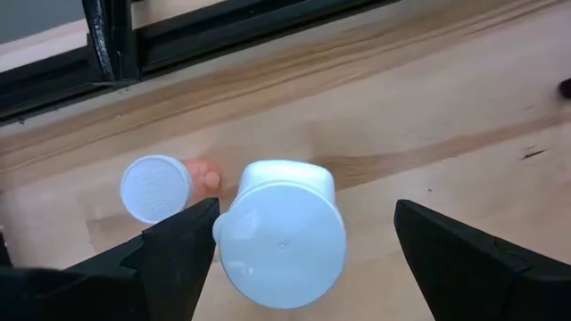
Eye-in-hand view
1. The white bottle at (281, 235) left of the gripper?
Yes.
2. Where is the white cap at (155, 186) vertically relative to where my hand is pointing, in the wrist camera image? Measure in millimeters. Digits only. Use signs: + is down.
-11
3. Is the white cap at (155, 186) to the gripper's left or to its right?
left
